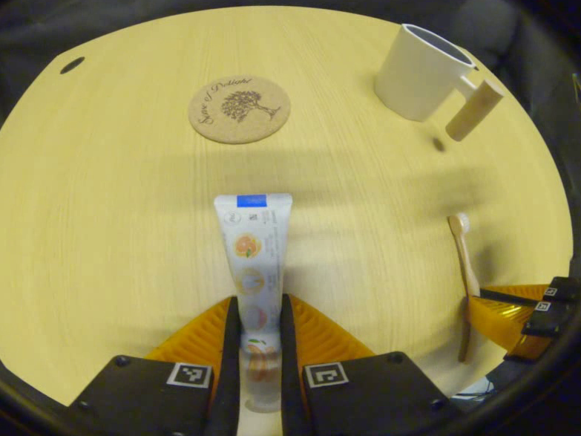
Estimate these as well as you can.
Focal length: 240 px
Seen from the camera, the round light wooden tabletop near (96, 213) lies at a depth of 14.9cm.
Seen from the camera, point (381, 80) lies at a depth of 20.6cm.
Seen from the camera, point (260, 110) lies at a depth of 19.4cm.
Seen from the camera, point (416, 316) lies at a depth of 16.6cm.
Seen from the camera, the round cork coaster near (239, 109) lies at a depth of 19.2cm.
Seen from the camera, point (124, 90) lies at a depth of 18.7cm.
